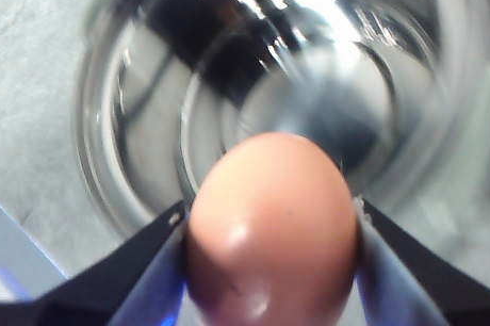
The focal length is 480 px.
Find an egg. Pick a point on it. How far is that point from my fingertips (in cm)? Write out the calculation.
Where the fingertips would meet: at (271, 212), depth ≈ 13.4 cm
Egg: at (271, 241), depth ≈ 11.1 cm
Ahead = object depth - fingertip depth = 11.1 - 13.4 = -2.3 cm
Right of the fingertips ≈ 0.0 cm
Down from the fingertips ≈ 0.2 cm
Straight-line distance = √(ahead² + right² + down²) = √((-2.3)² + 0.0² + 0.2²) = 2.3 cm
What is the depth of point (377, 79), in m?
0.361
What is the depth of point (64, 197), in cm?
46.7
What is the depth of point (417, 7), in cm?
29.1
